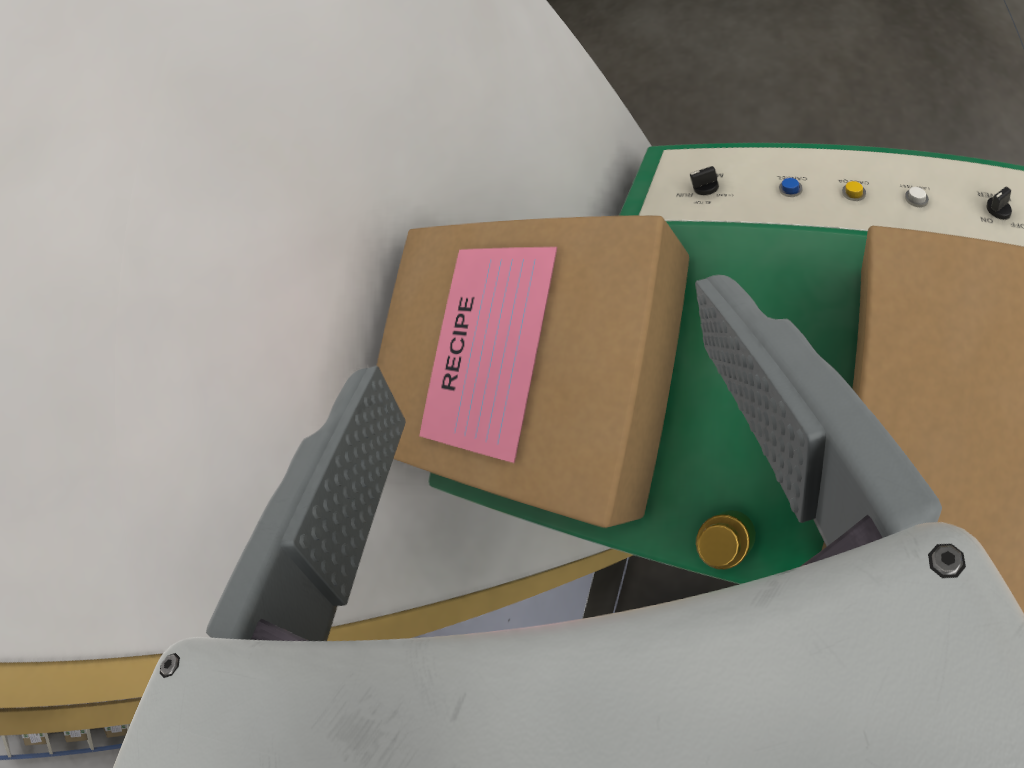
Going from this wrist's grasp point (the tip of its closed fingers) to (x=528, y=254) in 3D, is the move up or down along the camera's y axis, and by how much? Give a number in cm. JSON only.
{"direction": "up", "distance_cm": 6.9}

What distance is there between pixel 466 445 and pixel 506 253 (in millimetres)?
121

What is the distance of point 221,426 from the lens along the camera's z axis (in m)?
0.290

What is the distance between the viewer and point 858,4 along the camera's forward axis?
1.127 m

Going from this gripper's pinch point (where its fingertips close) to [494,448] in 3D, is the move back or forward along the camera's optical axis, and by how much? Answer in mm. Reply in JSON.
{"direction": "forward", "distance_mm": 145}

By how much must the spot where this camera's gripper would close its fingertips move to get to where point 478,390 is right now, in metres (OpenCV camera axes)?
(-0.028, 0.013, 0.158)

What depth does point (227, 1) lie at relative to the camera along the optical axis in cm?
22.7

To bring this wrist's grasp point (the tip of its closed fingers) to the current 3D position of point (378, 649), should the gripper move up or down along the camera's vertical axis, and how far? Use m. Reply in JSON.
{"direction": "down", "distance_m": 0.039}

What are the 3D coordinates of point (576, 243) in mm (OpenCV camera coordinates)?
(37, -81, 283)

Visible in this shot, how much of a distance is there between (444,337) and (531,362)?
0.231 ft

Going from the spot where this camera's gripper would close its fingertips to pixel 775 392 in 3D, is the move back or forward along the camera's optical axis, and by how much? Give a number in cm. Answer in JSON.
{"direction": "back", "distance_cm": 6.2}

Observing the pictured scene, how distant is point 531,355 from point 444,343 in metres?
0.068

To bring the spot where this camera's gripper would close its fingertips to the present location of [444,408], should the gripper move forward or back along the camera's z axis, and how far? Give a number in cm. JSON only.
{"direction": "forward", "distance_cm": 17.1}

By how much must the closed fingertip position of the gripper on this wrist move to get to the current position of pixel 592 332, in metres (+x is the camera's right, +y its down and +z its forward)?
(0.035, -0.019, 0.124)

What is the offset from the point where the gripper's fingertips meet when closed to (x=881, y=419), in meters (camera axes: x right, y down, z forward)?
(0.154, 0.025, 0.035)

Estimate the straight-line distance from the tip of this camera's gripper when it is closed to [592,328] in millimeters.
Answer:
131

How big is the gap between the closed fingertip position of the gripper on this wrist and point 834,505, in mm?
93

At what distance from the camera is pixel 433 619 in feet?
1.592

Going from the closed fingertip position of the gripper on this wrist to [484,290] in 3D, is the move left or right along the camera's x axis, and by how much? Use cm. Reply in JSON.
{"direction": "left", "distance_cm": 2.5}

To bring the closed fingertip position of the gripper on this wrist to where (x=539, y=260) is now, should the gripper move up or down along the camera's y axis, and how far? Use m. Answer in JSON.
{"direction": "up", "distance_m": 0.064}
